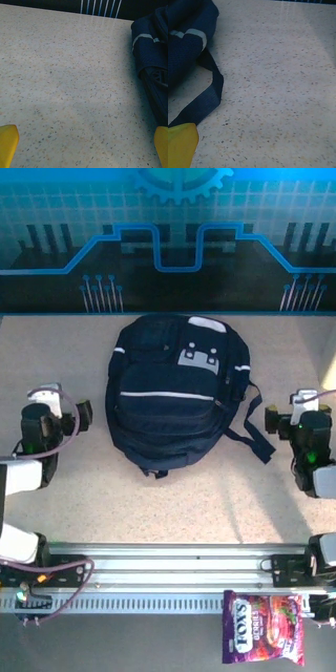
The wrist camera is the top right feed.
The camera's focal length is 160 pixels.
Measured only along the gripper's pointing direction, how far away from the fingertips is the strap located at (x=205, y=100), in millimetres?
77
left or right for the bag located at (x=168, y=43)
left
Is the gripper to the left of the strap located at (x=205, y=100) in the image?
no
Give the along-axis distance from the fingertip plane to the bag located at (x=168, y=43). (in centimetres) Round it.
11
